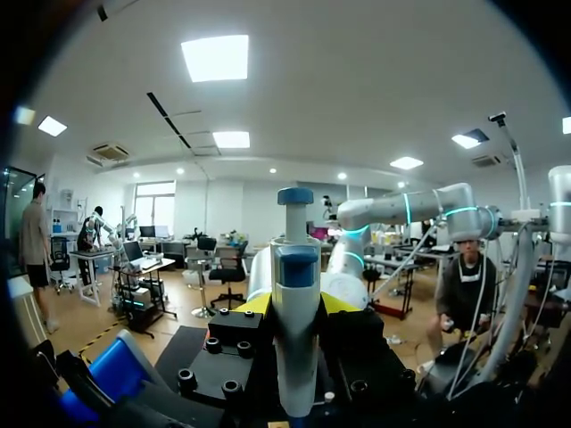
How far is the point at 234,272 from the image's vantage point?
2.491m

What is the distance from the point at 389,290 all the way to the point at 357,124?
296.5 cm

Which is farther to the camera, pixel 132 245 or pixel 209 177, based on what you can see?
pixel 209 177

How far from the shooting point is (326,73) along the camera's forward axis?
4.706ft

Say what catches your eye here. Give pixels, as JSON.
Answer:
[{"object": "white-and-blue plastic pipette", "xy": [295, 276]}]

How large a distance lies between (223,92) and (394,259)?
9.839 ft

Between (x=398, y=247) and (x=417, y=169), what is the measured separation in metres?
2.122

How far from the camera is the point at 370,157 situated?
3686 millimetres

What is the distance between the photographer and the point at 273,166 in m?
4.230

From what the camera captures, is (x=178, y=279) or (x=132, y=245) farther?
(x=178, y=279)

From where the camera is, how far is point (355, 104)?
193.9cm

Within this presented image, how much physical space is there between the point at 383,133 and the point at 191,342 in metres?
3.329

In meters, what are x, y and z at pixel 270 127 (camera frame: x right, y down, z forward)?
(-0.358, -1.449, 2.619)

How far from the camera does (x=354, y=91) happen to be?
167.5 cm

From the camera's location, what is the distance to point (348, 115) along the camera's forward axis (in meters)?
2.217

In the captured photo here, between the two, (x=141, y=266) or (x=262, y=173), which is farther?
(x=262, y=173)

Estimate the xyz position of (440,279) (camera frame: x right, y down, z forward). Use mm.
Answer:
(2360, 916, 2298)

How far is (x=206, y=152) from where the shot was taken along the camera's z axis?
3.345 metres
